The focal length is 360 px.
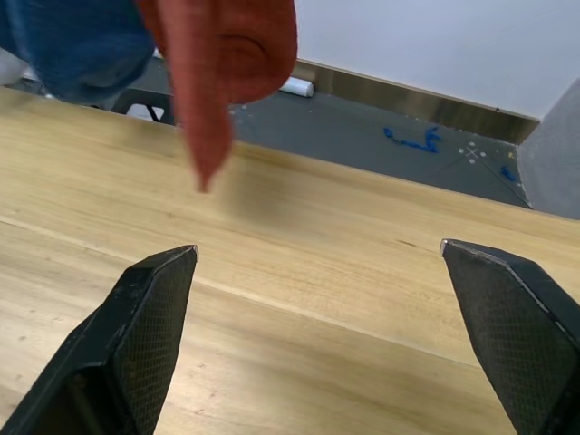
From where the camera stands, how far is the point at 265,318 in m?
0.18

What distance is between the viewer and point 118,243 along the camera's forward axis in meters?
0.21

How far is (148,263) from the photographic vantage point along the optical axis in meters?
0.08

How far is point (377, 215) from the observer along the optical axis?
7.53 inches

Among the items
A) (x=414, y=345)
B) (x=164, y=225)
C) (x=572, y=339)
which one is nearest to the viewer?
(x=572, y=339)

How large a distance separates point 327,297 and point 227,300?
5.2 cm

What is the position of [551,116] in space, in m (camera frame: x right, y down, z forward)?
(0.649, -0.240, 0.858)

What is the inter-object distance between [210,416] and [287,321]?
0.177 feet

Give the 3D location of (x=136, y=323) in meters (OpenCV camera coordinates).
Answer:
(-0.028, 0.020, 0.064)

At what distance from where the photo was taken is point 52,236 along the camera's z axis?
214 millimetres

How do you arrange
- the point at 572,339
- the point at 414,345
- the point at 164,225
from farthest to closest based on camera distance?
the point at 164,225
the point at 414,345
the point at 572,339

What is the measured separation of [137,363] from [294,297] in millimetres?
120

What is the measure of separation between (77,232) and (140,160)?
60mm

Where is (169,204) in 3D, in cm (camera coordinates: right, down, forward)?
(-7.3, -0.6, 21.7)

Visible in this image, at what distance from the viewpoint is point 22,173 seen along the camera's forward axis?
240 mm

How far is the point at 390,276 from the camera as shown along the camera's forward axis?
175 mm

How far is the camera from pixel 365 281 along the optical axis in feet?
0.57

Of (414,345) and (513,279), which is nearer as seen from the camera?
(513,279)

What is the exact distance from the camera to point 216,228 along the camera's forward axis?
0.671ft

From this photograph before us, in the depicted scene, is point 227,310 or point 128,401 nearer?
point 128,401

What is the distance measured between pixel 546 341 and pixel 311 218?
13.9cm

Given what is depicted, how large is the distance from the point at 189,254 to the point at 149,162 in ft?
0.51

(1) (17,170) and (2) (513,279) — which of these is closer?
(2) (513,279)
